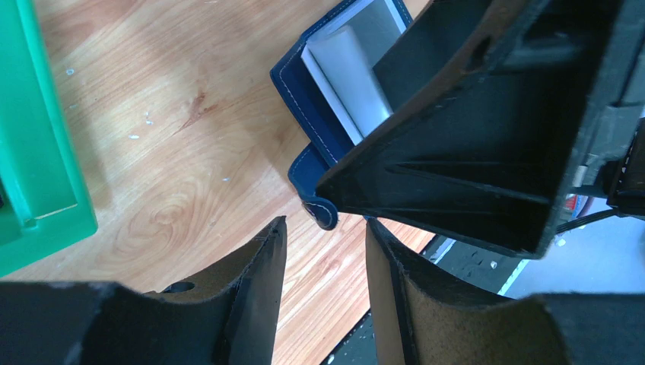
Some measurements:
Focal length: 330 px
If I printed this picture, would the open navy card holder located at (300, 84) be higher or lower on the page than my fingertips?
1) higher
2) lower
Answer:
1
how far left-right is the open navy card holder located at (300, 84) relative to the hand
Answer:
1.2 cm to the left
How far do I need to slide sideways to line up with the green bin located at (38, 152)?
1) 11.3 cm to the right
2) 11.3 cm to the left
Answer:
2
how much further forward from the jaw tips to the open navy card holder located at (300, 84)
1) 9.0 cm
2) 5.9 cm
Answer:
2
